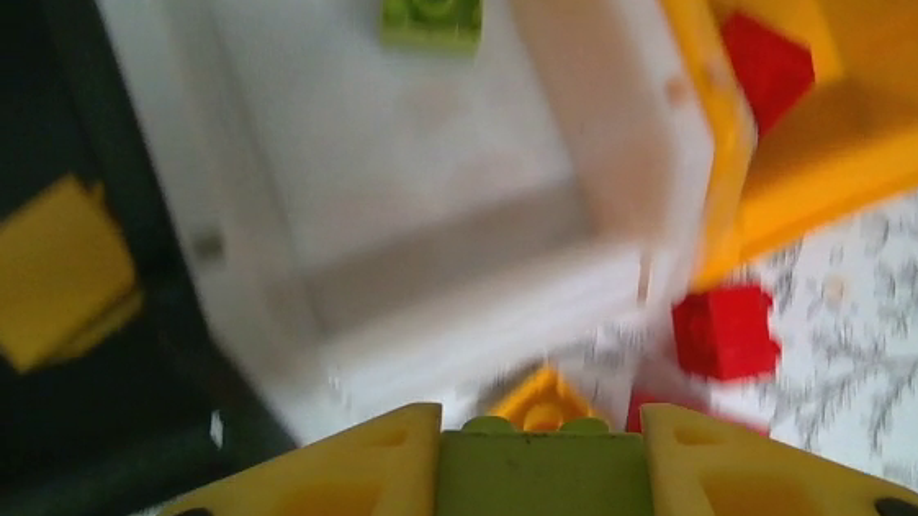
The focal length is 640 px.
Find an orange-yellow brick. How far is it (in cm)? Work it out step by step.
Position in the image: (63, 274)
Opposite edges: (23, 205), (86, 351)
Apparent size = √((86 - 23)² + (351 - 205)²) = 159 px
True size ≈ 4.4 cm
Depth = focal length × true size / apparent size = 640 × 4.4 / 159 = 17.7 cm
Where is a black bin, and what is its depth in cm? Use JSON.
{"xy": [117, 462], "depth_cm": 15.2}
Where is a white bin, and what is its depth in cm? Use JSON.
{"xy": [550, 18], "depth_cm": 20.1}
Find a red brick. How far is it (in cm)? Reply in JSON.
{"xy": [724, 331], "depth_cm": 20.2}
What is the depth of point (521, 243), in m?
0.221
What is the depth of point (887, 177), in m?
0.212
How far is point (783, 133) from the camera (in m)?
0.245
